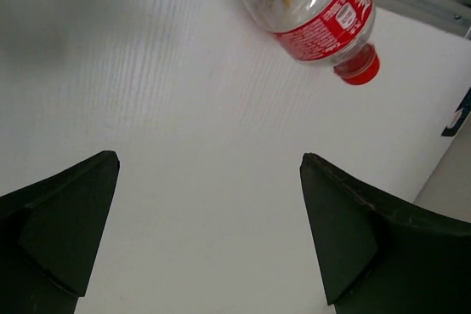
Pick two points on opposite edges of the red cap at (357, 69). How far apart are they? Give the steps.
Physical size ≈ 2.8 cm
Endpoints: (343, 80), (376, 56)
Size in pixels = √((376 − 343)² + (80 − 56)²) = 41 px
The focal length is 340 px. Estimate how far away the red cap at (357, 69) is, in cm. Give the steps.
Distance from the camera = focal length × physical size / size in pixels = 340 × 2.8 / 41 = 23.2 cm
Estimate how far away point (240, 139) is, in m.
0.28
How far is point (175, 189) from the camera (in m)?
0.27
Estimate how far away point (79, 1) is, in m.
0.18
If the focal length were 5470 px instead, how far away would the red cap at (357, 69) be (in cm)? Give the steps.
Distance from the camera = focal length × physical size / size in pixels = 5470 × 2.8 / 41 = 373.6 cm
